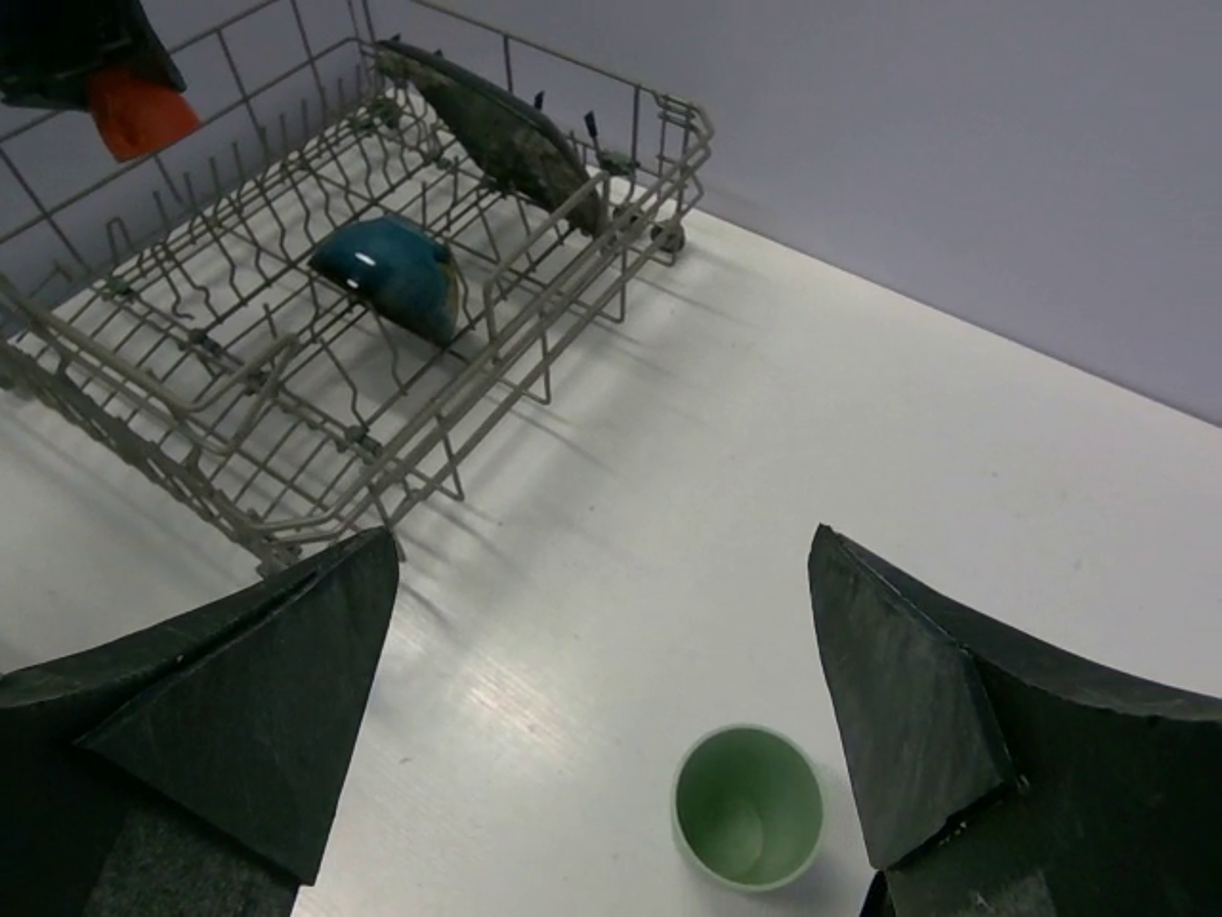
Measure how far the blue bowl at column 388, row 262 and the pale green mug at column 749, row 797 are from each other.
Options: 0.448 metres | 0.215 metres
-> 0.448 metres
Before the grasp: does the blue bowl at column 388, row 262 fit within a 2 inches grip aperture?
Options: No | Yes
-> No
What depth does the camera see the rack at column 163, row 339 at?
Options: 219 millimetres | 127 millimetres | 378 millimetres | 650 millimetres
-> 650 millimetres
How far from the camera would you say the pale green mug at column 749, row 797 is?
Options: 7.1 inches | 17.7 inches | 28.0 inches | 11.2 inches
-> 17.7 inches
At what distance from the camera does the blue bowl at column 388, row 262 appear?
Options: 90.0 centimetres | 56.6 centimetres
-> 56.6 centimetres
